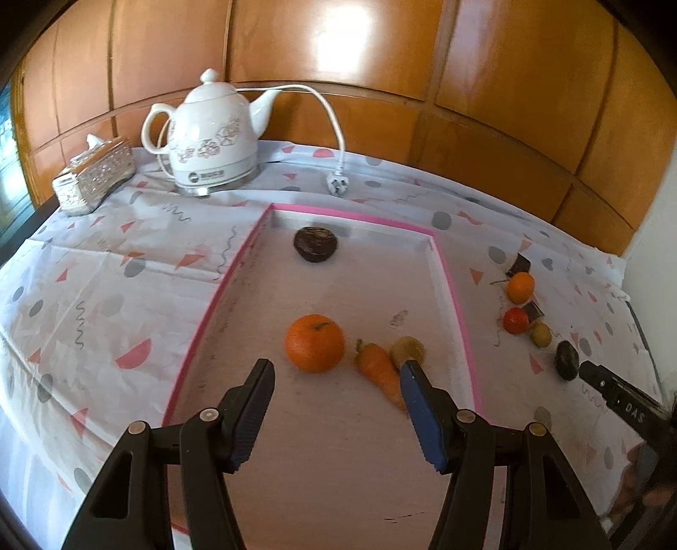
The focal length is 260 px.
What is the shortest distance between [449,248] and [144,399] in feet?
1.20

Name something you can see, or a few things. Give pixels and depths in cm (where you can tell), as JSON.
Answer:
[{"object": "white kettle", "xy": [211, 135], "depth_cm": 27.6}, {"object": "dark avocado-like fruit", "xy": [567, 360]}, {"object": "small tan fruit", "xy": [407, 348], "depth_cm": 17.5}, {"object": "carrot", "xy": [376, 368], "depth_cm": 16.6}, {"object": "yellow fruit", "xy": [541, 334], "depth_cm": 21.9}, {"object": "red fruit", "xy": [516, 320], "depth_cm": 22.5}]

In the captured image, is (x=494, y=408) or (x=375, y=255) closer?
(x=494, y=408)

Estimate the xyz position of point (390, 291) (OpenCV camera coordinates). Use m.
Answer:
(0.050, -0.003, 0.239)

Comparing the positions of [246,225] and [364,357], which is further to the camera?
[246,225]

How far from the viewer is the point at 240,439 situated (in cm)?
6.7

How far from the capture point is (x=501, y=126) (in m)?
0.34

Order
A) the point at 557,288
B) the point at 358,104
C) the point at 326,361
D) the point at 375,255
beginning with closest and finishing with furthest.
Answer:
1. the point at 326,361
2. the point at 375,255
3. the point at 557,288
4. the point at 358,104

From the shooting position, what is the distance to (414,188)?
0.41m

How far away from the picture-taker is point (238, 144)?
310mm

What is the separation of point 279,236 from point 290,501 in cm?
24.4

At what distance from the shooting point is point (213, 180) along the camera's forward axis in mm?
328

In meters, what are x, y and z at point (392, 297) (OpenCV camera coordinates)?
(0.052, 0.002, 0.234)

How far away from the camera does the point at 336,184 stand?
14.21 inches

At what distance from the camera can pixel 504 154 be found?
37.8cm

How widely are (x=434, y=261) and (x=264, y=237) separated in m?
0.18

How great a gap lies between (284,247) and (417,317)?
0.485 feet

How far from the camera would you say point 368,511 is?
11.4 centimetres
